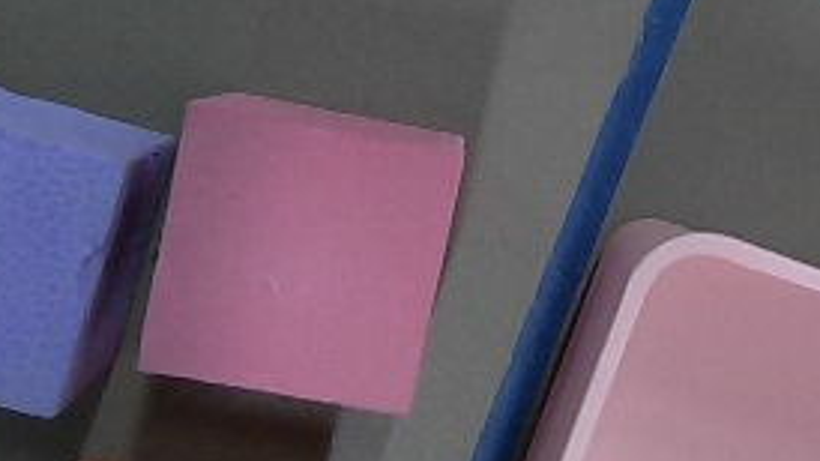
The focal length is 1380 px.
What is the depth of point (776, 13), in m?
0.359
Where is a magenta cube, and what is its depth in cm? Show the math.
Position in the image: (312, 217)
Endpoints: (166, 227), (437, 279)
Apparent size = √((437 − 166)² + (279 − 227)²) = 276 px
Physical size ≈ 5.8 cm
Depth = focal length × physical size / apparent size = 1380 × 5.8 / 276 = 29.0 cm
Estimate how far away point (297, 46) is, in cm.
34.9
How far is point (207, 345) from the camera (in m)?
0.297
